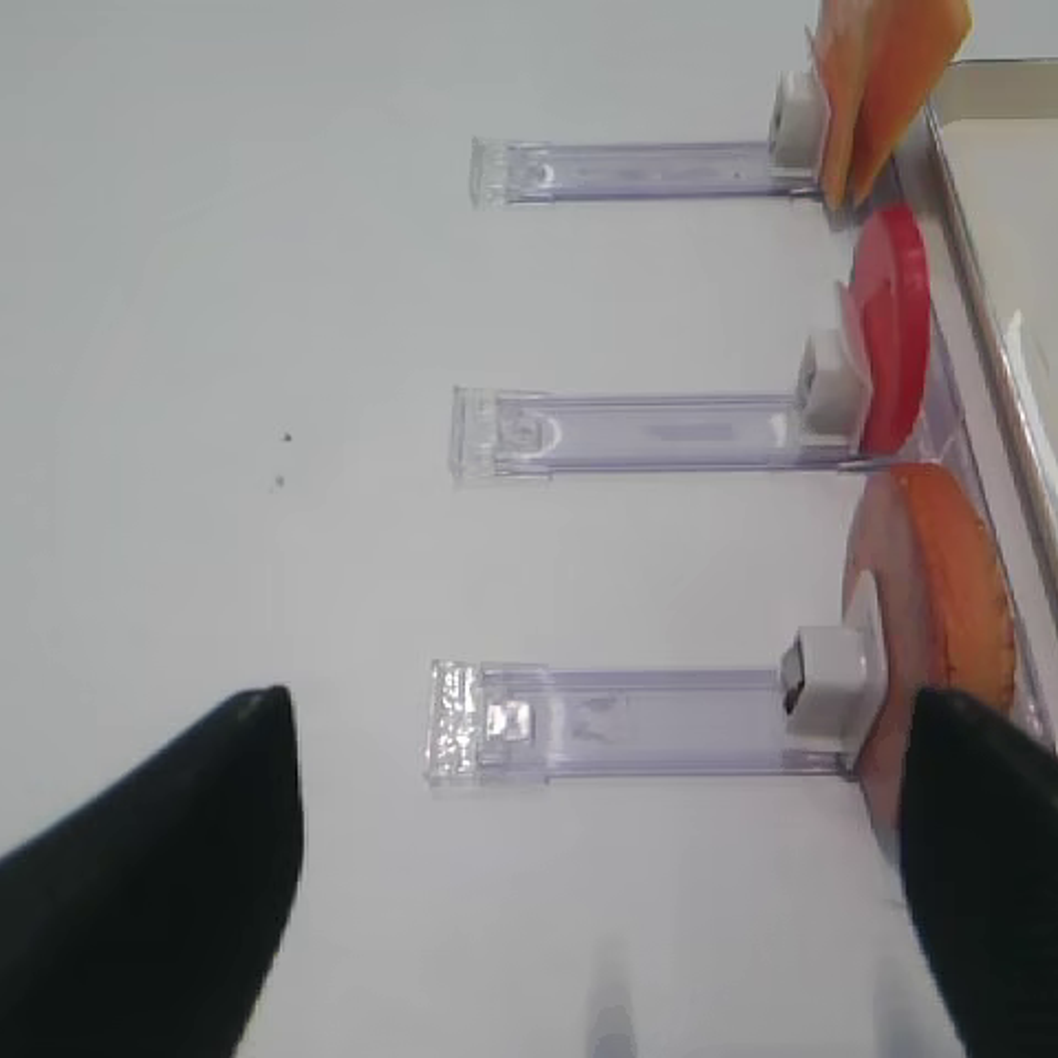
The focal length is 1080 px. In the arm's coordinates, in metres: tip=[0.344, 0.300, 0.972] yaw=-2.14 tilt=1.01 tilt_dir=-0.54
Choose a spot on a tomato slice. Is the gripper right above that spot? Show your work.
Tomato slice: at (887, 292)
Going straight down, the gripper lands at: (630, 1044)
Gap right in the picture ≈ 0.090 m
Gap up in the picture ≈ 0.204 m
Picture right, in the arm's axes = (cos(yaw), sin(yaw)) = (cos(-2.14), sin(-2.14)) = (-0.539, -0.842)
Picture up, in the arm's axes = (-sin(yaw), cos(yaw)) = (0.842, -0.539)
Move = gap right × picture right + gap up × picture up = 0.090 × (-0.539, -0.842) + 0.204 × (0.842, -0.539) = (0.123, -0.186) m
Target = tip + move = (0.344, 0.300) + (0.123, -0.186) = (0.467, 0.114) m
Distance to move = √(0.123² + (-0.186)²) = 0.223 m
Lined up (within 0.02 m)? 0.223 ≥ 0.02, so no
